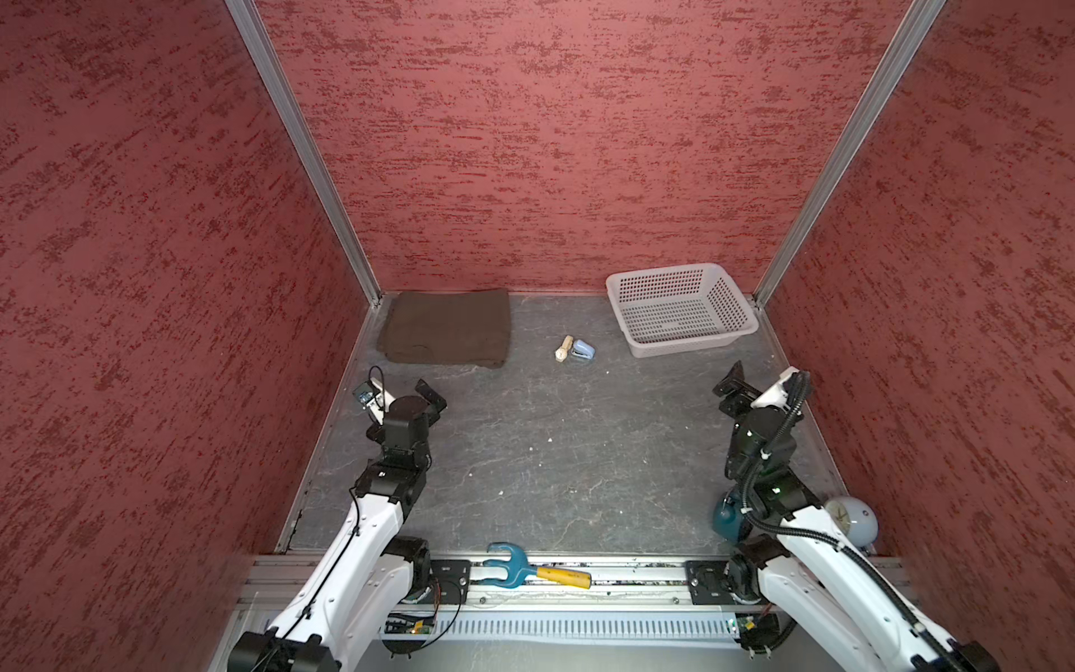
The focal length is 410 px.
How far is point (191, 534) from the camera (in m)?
0.636
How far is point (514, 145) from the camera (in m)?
0.910
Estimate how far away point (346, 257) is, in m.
1.127
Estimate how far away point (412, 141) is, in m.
0.911
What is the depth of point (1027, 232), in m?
0.578
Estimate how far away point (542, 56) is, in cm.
77.1
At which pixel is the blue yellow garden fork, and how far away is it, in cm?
(522, 572), 74.8 cm
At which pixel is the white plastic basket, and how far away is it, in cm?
(700, 302), 121.4 cm
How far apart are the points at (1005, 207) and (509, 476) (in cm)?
95.9
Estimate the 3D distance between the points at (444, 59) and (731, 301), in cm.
89.9
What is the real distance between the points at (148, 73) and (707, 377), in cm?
119.1
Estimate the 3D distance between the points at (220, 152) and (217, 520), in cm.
62.3
